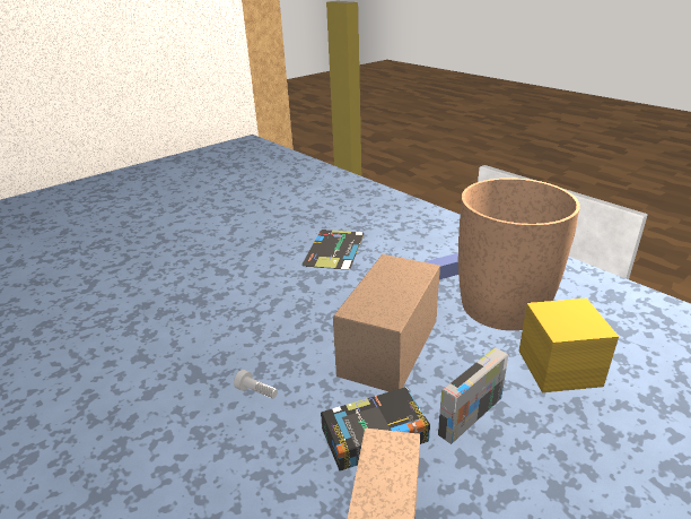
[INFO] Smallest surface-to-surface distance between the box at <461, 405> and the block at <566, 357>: 33 mm
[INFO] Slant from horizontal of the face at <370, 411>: 0°
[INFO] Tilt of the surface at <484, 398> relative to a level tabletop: 90°
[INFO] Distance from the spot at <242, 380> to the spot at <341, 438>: 101 mm
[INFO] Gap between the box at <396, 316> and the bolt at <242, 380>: 49 mm
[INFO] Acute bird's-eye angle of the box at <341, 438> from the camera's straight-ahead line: 72°
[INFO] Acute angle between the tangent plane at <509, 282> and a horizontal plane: 86°
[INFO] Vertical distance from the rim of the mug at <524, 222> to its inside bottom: 104 mm
